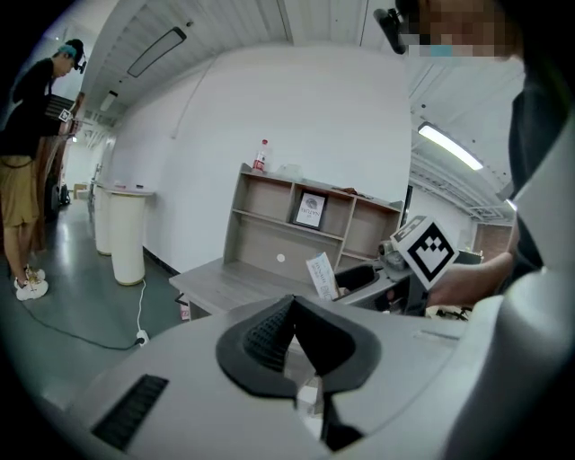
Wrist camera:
- shallower of pixel 192,119 and the box at 322,277: the box at 322,277
- camera range to the bottle at 261,155: 73 cm
- farther target (pixel 332,163, pixel 168,260): pixel 168,260
- 3D dist the box at 322,277 to the bottle at 261,155: 78 cm
